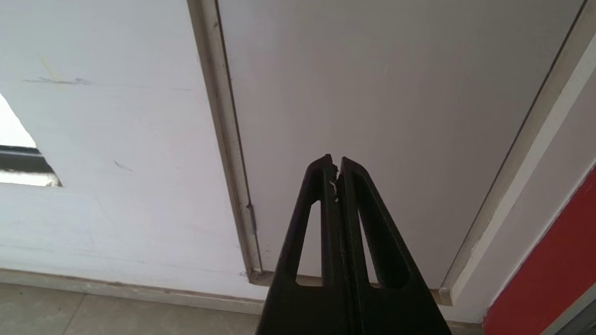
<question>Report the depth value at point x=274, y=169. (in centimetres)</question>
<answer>Approx. 79.3 centimetres</answer>
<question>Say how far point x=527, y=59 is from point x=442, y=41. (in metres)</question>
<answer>Approx. 0.127 metres</answer>
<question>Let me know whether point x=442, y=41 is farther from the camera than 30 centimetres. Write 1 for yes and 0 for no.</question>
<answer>1</answer>
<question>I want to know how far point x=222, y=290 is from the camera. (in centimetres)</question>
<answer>Approx. 112.5 centimetres</answer>
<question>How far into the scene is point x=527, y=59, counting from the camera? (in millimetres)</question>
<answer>Approx. 563 millimetres</answer>
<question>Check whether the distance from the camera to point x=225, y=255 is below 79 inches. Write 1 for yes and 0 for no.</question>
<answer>1</answer>
